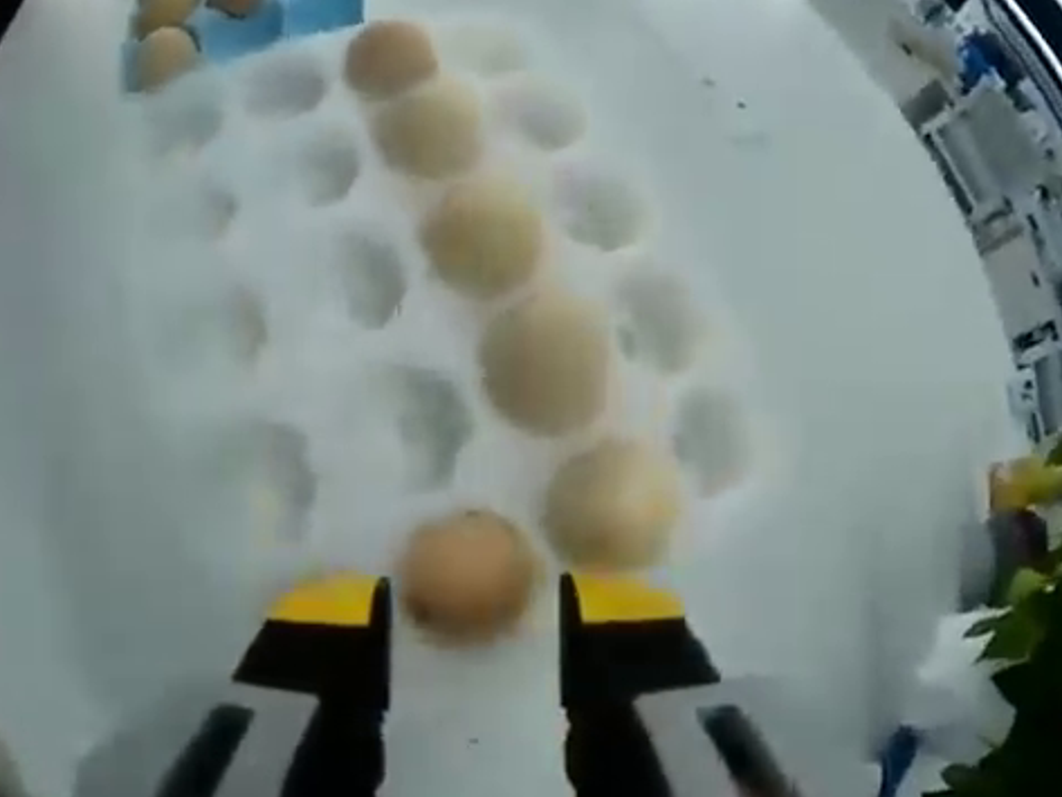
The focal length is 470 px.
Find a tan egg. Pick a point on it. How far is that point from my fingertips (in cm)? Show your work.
Where the fingertips would meet: at (514, 547), depth ≈ 12.8 cm
Tan egg: at (546, 346), depth ≈ 14.7 cm
Forward = object depth - fingertip depth = 14.7 - 12.8 = 1.9 cm
Right of the fingertips ≈ 1.1 cm
Down from the fingertips ≈ -5.8 cm
Distance = √(forward² + right² + down²) = √(1.9² + 1.1² + (-5.8)²) = 6.2 cm
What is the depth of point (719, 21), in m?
0.340
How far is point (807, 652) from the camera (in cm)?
17.5
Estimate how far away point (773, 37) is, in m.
0.369
